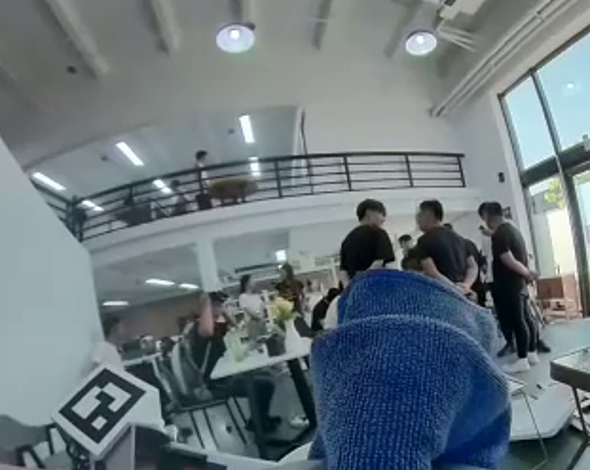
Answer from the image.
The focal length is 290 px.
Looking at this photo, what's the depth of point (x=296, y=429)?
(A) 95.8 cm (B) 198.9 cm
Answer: (B)
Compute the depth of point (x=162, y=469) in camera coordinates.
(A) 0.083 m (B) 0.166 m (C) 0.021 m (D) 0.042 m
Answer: (B)
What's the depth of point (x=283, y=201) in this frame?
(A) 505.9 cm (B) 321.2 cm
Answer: (A)
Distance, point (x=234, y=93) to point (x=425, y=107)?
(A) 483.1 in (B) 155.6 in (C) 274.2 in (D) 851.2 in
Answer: (B)
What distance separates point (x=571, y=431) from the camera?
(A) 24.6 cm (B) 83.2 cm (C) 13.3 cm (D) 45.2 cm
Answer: (B)
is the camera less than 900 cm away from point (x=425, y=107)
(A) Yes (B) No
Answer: (A)
